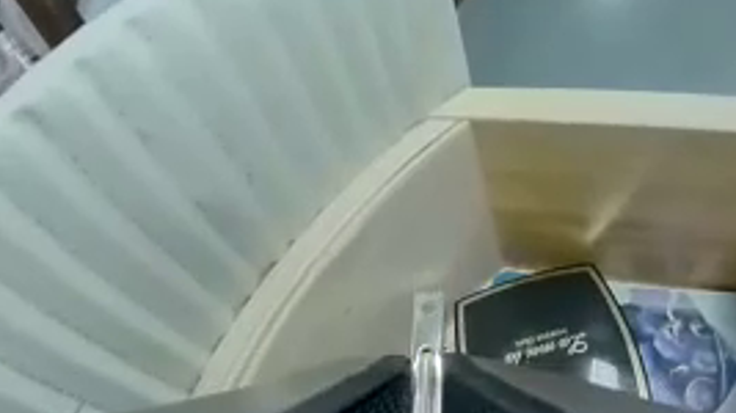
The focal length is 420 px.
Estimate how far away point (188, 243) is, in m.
0.087
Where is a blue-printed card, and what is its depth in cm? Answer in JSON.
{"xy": [726, 353], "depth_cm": 13.8}
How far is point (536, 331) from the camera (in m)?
0.153
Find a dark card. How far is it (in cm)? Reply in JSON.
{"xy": [547, 312], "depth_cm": 15.7}
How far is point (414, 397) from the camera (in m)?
0.101
